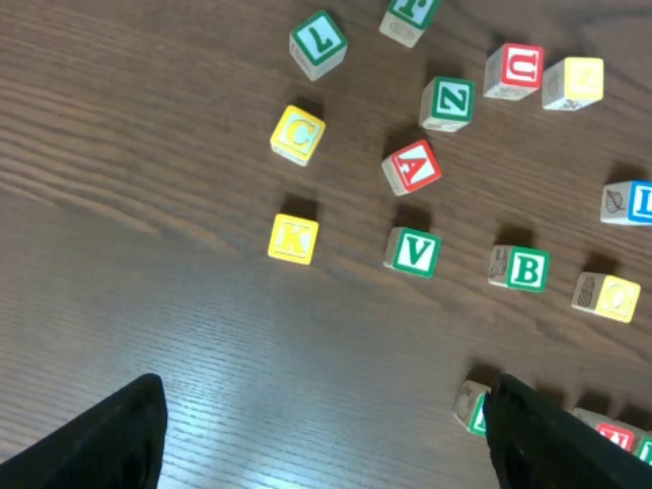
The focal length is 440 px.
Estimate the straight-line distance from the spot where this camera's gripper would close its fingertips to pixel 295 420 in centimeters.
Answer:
26.3

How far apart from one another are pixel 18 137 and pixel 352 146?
244 millimetres

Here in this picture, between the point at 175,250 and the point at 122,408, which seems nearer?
the point at 122,408

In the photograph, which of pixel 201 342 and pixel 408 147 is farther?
pixel 201 342

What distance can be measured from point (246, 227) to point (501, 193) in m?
0.20

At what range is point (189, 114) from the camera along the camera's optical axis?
32.6 cm

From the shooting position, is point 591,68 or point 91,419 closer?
point 91,419

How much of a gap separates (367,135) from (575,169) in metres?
0.17

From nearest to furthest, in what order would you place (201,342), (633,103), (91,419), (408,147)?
(91,419) < (408,147) < (201,342) < (633,103)

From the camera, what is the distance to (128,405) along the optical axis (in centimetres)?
8.2

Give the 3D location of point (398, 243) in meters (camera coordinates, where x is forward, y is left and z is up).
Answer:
(0.311, -0.051, 0.000)

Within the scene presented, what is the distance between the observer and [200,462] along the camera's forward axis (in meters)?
0.33

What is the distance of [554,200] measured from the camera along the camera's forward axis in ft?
1.16

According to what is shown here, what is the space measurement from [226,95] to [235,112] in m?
0.01

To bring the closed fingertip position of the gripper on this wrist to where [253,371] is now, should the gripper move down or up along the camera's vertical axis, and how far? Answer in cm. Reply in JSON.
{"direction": "down", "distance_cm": 6.2}

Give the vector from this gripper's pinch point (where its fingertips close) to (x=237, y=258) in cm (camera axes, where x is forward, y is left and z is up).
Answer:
(23.5, 6.5, 2.3)

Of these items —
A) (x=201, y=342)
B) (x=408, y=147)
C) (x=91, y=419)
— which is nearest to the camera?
(x=91, y=419)

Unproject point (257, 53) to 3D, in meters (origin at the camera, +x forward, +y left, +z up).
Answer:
(0.329, 0.052, 0.143)

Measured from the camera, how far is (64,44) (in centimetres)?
31.7

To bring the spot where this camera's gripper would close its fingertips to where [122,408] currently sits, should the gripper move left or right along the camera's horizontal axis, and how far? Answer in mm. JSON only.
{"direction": "left", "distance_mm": 35}

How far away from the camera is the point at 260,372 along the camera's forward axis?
0.33m

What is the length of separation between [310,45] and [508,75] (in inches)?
5.63

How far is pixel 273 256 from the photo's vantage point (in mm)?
303

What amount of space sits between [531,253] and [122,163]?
0.30m

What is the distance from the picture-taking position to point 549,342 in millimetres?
354

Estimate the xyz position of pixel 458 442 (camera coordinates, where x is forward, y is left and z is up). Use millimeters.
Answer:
(349, -105, -157)

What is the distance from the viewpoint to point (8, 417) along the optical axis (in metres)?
0.32
